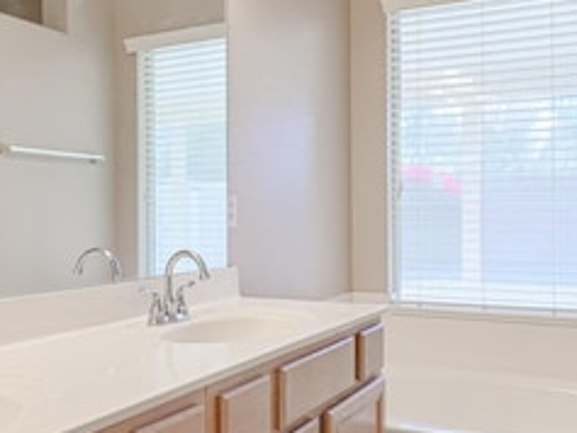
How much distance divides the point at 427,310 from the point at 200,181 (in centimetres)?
137

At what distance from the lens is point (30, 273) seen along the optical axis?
1.65 metres

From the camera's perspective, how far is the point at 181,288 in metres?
2.05

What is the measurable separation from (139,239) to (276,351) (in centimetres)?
73

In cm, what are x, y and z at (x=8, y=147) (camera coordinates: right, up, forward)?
(-66, 16, 162)

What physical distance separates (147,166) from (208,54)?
0.45m

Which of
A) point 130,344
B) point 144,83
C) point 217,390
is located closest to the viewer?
point 217,390

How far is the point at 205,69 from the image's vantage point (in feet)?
7.39

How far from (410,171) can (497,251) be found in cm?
55

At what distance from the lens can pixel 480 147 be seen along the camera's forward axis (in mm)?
3004

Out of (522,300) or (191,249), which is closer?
(191,249)

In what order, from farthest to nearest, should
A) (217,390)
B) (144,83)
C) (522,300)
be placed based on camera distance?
(522,300) > (144,83) > (217,390)

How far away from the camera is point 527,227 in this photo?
2910 millimetres

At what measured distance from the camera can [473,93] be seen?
3.02m

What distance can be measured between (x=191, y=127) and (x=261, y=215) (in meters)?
0.50

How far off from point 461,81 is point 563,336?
119 centimetres

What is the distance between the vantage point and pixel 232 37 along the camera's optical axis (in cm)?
236

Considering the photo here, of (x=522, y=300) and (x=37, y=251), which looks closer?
(x=37, y=251)

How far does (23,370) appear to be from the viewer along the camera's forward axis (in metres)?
1.29

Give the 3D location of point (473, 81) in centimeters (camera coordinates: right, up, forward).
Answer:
(83, 60, 302)

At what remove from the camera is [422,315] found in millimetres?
3103

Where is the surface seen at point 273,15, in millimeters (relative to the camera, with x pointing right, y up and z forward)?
(-54, 775, 2628)
